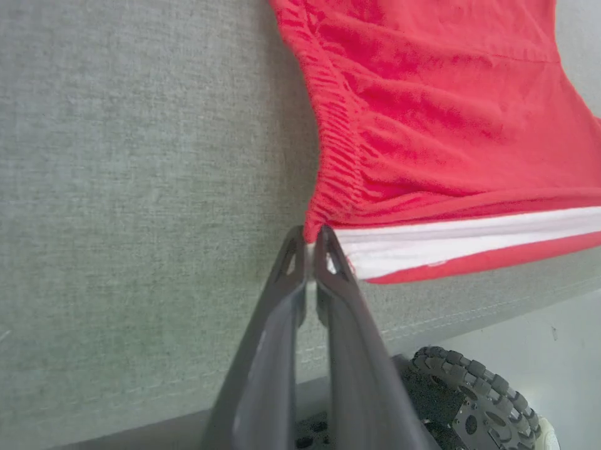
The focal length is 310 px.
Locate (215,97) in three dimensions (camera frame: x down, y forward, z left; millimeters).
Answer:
(-50, 116, 33)

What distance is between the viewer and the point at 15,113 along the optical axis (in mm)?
89

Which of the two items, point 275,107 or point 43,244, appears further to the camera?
point 275,107

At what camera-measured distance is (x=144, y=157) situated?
0.106 m

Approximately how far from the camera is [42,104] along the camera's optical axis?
0.092 meters

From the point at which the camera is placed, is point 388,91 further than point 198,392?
Yes

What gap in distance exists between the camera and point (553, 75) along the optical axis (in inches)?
8.64

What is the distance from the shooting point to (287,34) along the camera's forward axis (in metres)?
0.127

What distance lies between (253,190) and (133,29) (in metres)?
0.072

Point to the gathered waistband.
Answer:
(339,162)

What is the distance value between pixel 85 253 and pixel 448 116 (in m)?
0.181

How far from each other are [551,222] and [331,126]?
0.166 metres

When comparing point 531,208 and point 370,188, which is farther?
point 531,208

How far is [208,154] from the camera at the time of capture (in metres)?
0.116

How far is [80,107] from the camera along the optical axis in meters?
0.097

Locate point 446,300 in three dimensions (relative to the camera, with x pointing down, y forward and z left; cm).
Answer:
(4.3, 17.7, -8.4)

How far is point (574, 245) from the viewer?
19.9 cm

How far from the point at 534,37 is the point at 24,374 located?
1.120 ft
